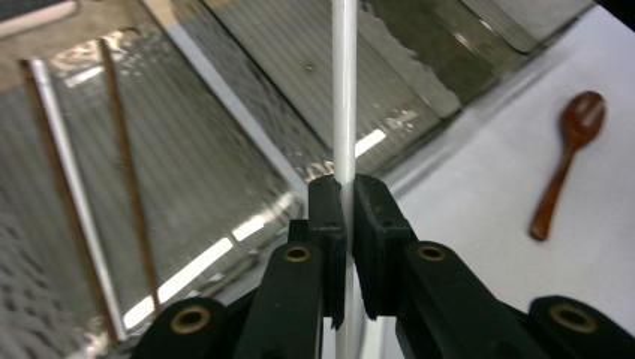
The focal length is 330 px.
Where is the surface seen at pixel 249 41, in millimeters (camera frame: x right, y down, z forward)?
(-66, -135, 316)

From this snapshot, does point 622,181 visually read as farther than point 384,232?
Yes

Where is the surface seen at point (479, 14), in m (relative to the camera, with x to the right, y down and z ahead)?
(0.192, -0.196, 0.380)

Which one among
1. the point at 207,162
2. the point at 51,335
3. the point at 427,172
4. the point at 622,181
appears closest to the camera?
the point at 51,335

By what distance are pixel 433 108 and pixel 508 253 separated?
0.147 meters

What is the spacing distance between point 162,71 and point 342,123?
0.862 ft

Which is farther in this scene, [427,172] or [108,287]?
[427,172]

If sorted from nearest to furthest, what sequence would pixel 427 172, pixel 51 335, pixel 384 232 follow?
pixel 384 232, pixel 51 335, pixel 427 172

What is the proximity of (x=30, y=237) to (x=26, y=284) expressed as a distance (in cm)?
4.2

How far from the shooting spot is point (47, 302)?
203mm

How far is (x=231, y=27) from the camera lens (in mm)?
319

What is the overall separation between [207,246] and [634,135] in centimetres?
44.5

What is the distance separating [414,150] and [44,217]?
0.297m

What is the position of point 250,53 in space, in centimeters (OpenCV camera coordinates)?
(-6.4, -12.2, 31.1)

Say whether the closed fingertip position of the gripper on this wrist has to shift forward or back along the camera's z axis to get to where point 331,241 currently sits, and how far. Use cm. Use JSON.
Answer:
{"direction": "back", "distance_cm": 4.2}

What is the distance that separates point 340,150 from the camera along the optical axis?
86 millimetres

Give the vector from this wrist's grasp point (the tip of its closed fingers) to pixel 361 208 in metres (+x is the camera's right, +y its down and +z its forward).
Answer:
(0.001, 0.000, -0.032)

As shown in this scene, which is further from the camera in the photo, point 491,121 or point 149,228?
point 491,121

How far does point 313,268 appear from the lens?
2.47 inches

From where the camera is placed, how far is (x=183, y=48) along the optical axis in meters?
0.302

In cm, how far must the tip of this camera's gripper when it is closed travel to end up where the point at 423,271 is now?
5.2

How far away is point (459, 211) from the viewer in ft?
0.924

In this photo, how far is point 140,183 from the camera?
249 mm

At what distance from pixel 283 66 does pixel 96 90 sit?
0.163 m

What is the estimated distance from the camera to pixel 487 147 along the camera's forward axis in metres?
0.312

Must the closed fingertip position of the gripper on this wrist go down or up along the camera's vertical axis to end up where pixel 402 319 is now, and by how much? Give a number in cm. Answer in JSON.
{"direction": "down", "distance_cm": 2.4}

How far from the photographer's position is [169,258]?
23.2 cm
